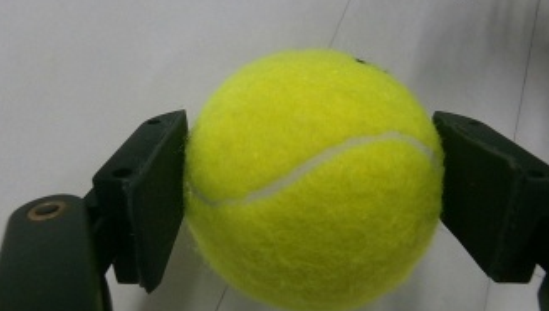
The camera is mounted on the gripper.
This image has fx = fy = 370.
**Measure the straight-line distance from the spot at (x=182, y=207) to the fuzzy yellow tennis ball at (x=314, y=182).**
0.044 m.

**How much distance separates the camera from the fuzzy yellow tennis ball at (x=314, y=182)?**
0.060 m.

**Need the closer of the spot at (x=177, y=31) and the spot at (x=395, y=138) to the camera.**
The spot at (x=395, y=138).

